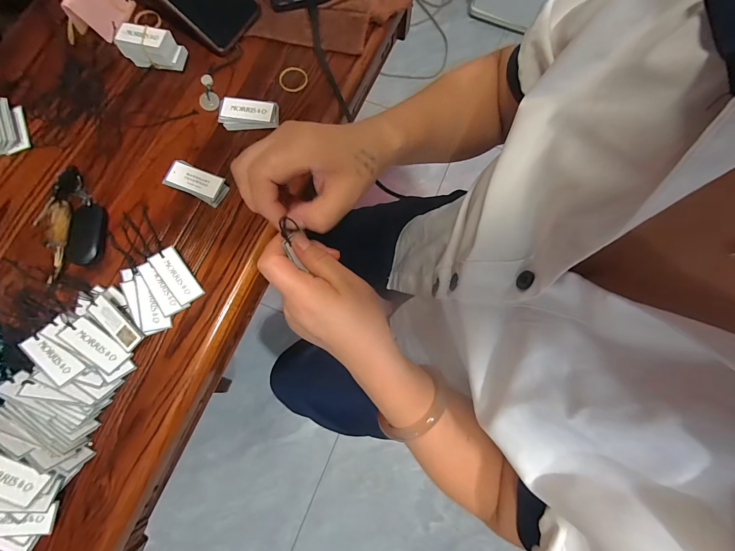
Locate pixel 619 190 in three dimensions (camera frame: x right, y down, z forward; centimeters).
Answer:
(12.8, -4.3, 17.1)

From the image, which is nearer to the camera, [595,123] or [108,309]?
[595,123]

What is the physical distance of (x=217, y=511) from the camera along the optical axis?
1001 mm

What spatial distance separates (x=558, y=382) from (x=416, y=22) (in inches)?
58.44

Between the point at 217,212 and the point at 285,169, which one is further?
the point at 217,212

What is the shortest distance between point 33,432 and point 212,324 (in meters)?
0.167

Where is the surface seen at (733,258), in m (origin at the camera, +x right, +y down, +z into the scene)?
(0.151, -0.007, 0.138)

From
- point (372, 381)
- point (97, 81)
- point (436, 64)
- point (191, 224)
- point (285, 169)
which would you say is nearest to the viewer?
point (285, 169)

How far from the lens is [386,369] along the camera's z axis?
0.820 feet

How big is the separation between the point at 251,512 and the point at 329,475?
25.4 cm

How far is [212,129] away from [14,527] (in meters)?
0.409

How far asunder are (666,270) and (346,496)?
3.553ft

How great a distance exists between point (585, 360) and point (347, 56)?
1.297ft

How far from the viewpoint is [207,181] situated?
0.353 metres

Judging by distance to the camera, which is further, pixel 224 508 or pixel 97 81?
pixel 224 508

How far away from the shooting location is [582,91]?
0.699ft

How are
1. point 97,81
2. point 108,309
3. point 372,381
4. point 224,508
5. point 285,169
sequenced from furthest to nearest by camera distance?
point 224,508
point 97,81
point 108,309
point 372,381
point 285,169

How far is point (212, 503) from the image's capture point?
100.3cm

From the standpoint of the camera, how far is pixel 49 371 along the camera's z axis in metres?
0.309

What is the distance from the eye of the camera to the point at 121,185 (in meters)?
0.368

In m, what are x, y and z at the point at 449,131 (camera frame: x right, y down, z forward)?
(0.075, -0.132, 0.307)

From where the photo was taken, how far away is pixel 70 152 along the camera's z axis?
38.1cm

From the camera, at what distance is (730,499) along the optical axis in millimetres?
139
